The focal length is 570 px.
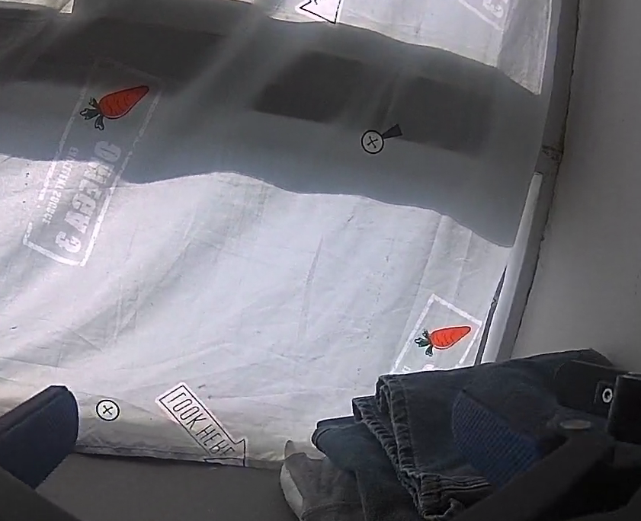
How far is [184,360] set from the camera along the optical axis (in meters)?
0.678

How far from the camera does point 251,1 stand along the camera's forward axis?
22.35 inches

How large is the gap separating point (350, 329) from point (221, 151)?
0.274 metres

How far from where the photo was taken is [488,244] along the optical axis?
706 mm

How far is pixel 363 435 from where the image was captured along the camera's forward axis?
1.633 feet

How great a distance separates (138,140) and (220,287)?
0.195m

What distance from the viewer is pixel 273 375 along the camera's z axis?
28.11 inches

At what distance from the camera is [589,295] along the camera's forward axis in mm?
650

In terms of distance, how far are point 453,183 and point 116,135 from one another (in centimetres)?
39.7

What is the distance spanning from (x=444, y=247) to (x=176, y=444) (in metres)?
0.419

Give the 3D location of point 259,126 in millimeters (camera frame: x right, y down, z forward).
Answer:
(-65, -146, 607)

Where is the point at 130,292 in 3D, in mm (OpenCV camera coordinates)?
(-216, 37, 627)

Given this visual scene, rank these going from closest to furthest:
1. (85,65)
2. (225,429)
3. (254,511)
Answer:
1. (85,65)
2. (254,511)
3. (225,429)

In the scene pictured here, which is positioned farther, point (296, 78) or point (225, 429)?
point (225, 429)

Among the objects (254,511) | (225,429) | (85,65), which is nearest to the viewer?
(85,65)

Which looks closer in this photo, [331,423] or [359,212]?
[331,423]

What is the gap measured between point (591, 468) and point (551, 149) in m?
0.713

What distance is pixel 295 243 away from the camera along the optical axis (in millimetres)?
664

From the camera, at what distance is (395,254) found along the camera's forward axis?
0.697m

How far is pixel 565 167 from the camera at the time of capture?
0.719m

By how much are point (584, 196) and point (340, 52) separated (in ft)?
1.171

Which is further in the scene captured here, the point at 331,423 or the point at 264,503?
the point at 264,503

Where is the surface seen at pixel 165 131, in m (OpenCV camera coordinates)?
(-0.163, -0.137, 0.578)
